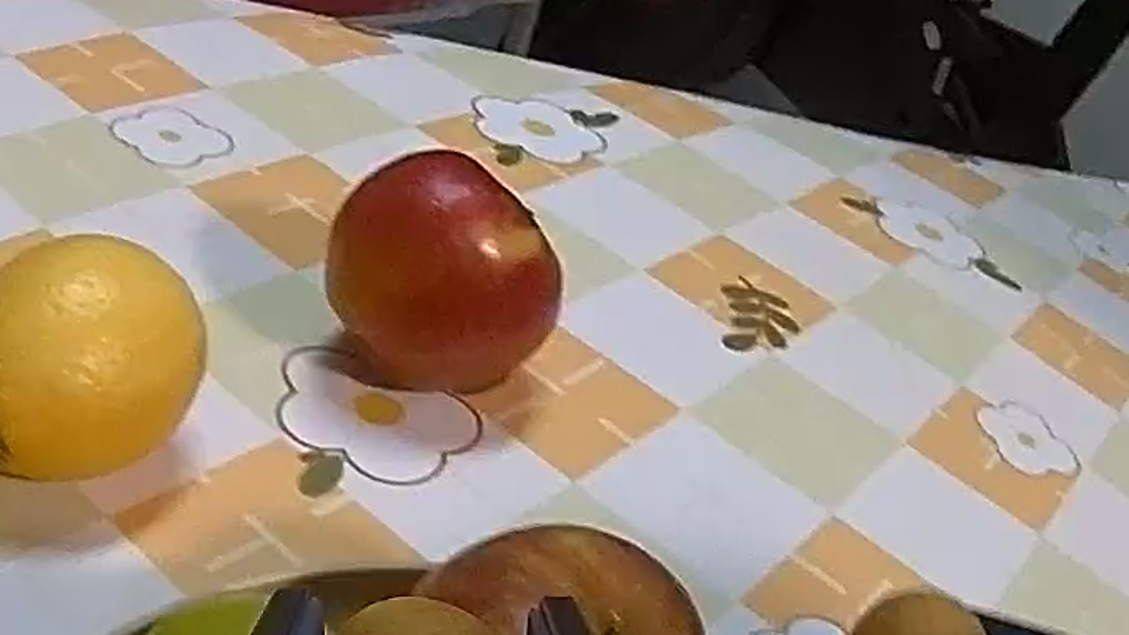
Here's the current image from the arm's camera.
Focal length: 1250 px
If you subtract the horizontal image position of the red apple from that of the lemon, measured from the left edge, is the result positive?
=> no
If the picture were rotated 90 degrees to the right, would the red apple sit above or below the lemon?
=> below
